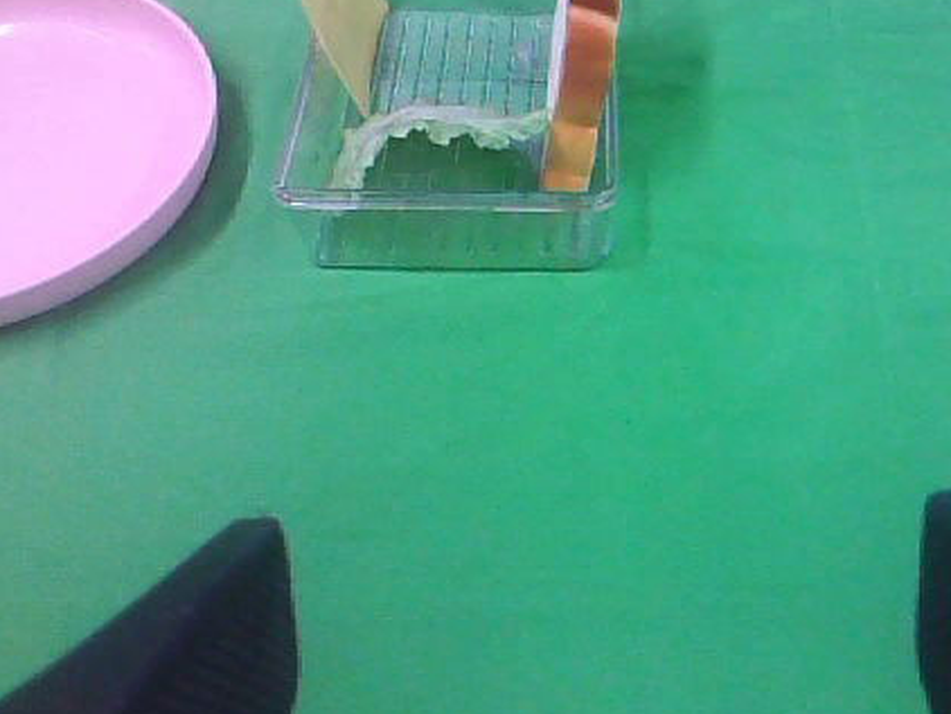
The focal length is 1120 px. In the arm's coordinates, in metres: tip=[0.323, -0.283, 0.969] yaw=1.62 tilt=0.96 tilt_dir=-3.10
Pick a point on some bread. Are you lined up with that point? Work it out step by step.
Bread: pixel (593, 5)
Where the gripper would land if lowered straight down: below the image
Gap right in the image ~ 0.009 m
Gap up in the image ~ 0.277 m
Image right, in the arm's axes = (cos(yaw), sin(yaw)) = (cos(1.62), sin(1.62)) = (-0.049, 0.999)
Image up, in the arm's axes = (-sin(yaw), cos(yaw)) = (-0.999, -0.049)
Move = gap right * image right + gap up * image up = 0.009 * (-0.049, 0.999) + 0.277 * (-0.999, -0.049) = (-0.277, -0.005) m
Goal = tip + move = (0.323, -0.283) + (-0.277, -0.005) = (0.046, -0.288) m
Length of the move = sqrt((-0.277)**2 + (-0.005)**2) = 0.277 m
Lined up (within 0.02 m)? 0.277 >= 0.02, so no
